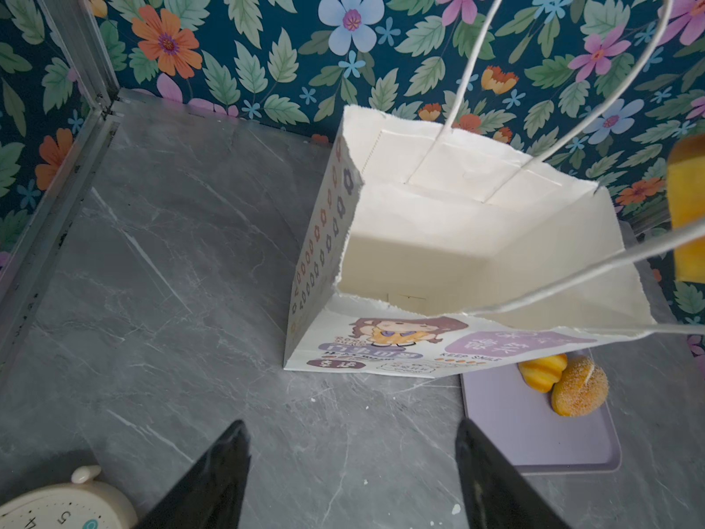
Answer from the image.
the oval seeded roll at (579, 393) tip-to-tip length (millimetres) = 88
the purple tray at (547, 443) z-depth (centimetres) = 42.8
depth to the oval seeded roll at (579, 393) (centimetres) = 42.7
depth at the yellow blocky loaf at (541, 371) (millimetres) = 436
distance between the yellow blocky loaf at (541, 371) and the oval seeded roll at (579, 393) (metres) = 0.058
